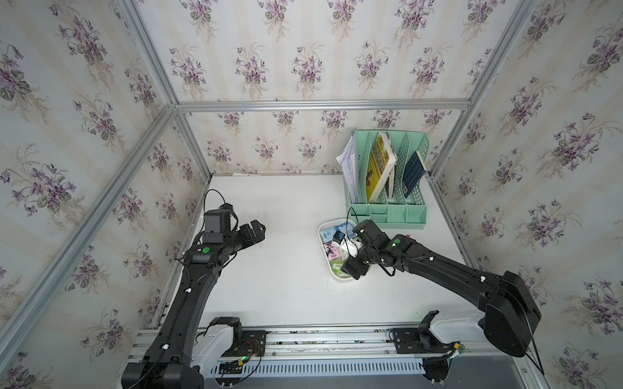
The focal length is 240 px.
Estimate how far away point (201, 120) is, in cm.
103.5
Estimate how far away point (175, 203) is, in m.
0.987
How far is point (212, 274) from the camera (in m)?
0.508
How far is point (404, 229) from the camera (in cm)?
101.8
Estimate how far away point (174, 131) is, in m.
0.999
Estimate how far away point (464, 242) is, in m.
1.040
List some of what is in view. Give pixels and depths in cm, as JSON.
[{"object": "yellow book", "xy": [383, 158], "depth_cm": 96.1}, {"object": "dark blue notebook", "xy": [414, 170], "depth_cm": 106.1}, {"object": "white paper stack", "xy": [347, 158], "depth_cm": 87.9}]
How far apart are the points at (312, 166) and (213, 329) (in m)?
0.840
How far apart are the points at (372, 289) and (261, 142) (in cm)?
80.1
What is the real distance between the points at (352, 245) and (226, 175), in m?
0.820
